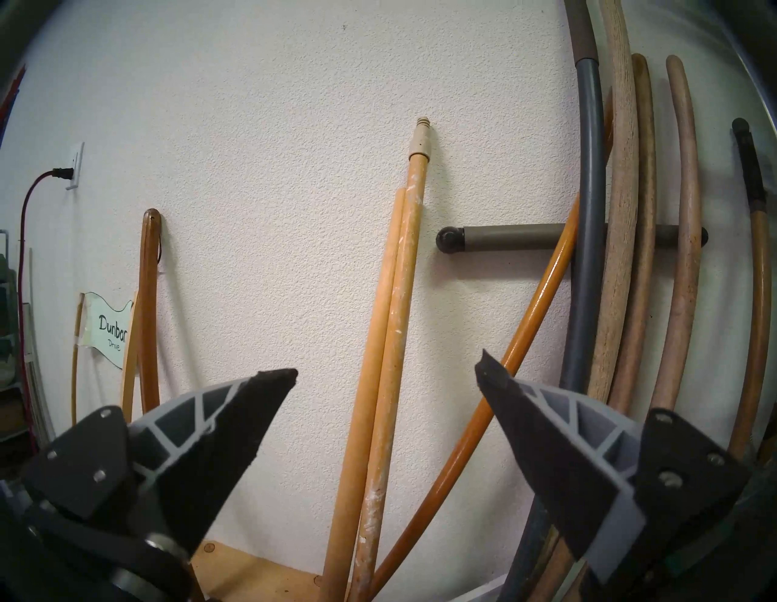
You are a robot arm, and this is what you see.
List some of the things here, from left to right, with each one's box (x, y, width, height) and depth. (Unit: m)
white paper flag: [79, 292, 54, 77]; 0.564 m
brown wooden stick: [120, 292, 21, 132]; 0.473 m
brown wooden stick: [137, 208, 24, 206]; 0.470 m
brown wooden stick: [318, 188, 87, 414]; 0.294 m
brown wooden stick: [348, 118, 81, 484]; 0.289 m
glossy orange wooden pole: [370, 95, 242, 504]; 0.340 m
brown wooden stick: [587, 0, 51, 402]; 0.296 m
brown wooden stick: [608, 54, 49, 360]; 0.299 m

